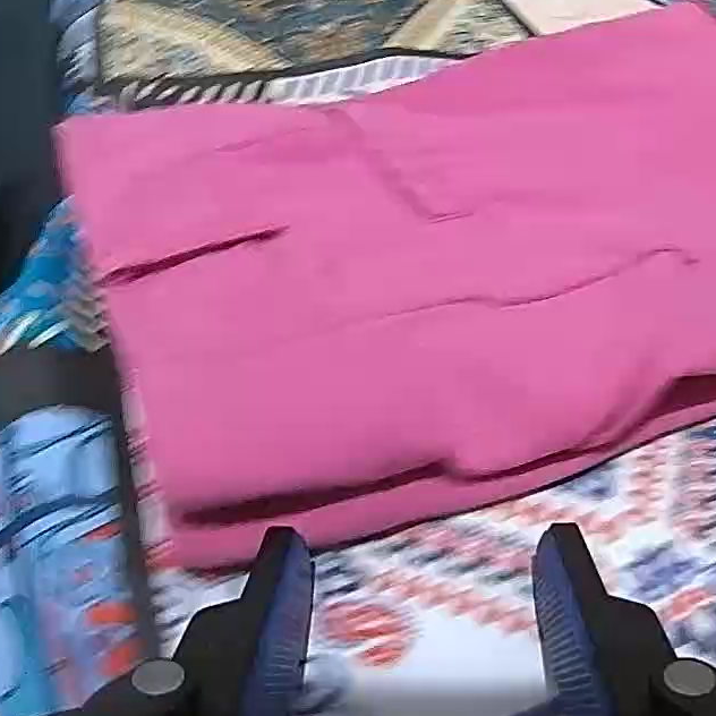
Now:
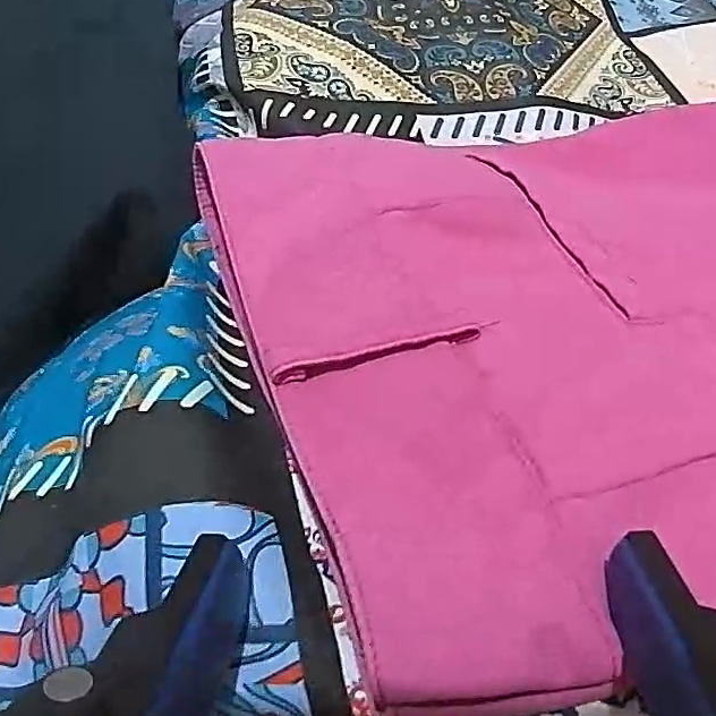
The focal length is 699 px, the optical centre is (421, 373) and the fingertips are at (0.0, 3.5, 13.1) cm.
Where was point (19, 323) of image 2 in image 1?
out of view
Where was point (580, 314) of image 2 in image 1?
[391, 213]
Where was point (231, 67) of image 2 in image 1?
[100, 59]
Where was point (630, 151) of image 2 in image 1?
[473, 86]
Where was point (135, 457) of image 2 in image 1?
[0, 388]
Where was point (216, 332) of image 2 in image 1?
[75, 289]
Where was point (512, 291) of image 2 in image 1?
[326, 200]
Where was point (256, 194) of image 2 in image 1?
[95, 149]
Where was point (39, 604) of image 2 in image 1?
out of view
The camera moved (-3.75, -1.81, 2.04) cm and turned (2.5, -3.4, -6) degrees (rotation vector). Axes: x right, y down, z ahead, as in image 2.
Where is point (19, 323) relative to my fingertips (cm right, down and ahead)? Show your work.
In image 1: out of view, so can't triangulate
Depth ~ 23.2 cm
Right of the camera ~ -15.2 cm
Down from the camera ~ -1.9 cm
Offset = (right, down, depth) - fingertips = (-15.2, -1.9, 23.2) - (0.0, 3.5, 13.1) = (-15.2, -5.4, 10.1) cm
Between the fingers? no
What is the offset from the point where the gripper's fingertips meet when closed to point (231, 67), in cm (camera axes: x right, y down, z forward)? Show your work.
In image 1: (100, 59)
Lens distortion: too large to triangulate
Depth ~ 28.7 cm
Right of the camera ~ -8.6 cm
Down from the camera ~ -13.9 cm
Offset = (right, down, depth) - fingertips = (-8.6, -13.9, 28.7) - (0.0, 3.5, 13.1) = (-8.6, -17.4, 15.6) cm
Between the fingers? no
